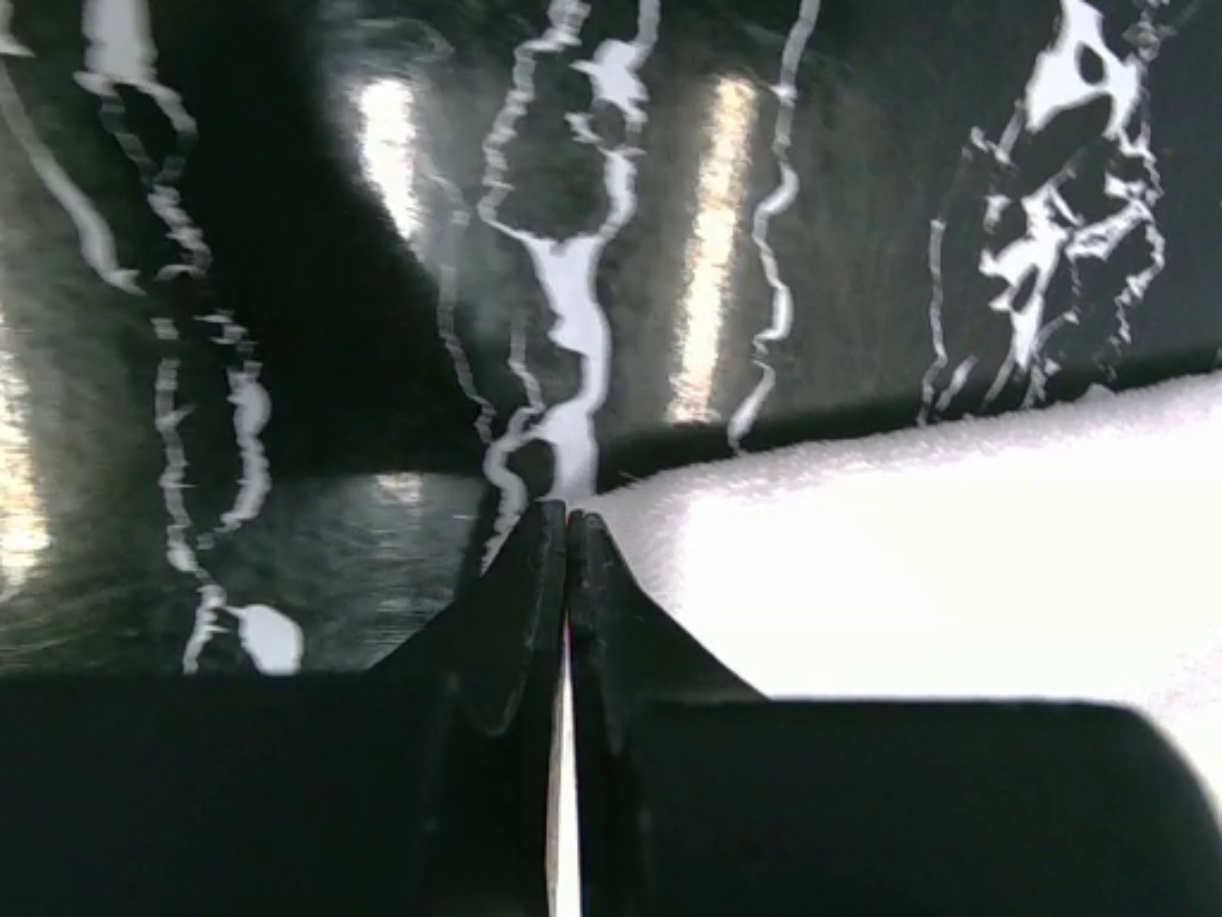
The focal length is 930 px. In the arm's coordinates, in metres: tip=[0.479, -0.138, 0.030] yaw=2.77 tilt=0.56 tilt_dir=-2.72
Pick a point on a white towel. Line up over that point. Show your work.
White towel: pixel (1132, 545)
Going straight down, the gripper lands at: (535, 485)
Error right in the image ≈ 0.149 m
Error up in the image ≈ -0.045 m
Image right, in the arm's axes = (cos(yaw), sin(yaw)) = (cos(2.77), sin(2.77)) = (-0.932, 0.363)
Image up, in the arm's axes = (-sin(yaw), cos(yaw)) = (-0.363, -0.932)
Move = error right × image right + error up × image up = 0.149 × (-0.932, 0.363) + (-0.045) × (-0.363, -0.932) = (-0.123, 0.096) m
New position = tip + move = (0.479, -0.138) + (-0.123, 0.096) = (0.356, -0.042) m
Length of the move = √((-0.123)² + 0.096²) = 0.156 m
Lined up already (within 0.02 m)? 0.156 ≥ 0.02, so no
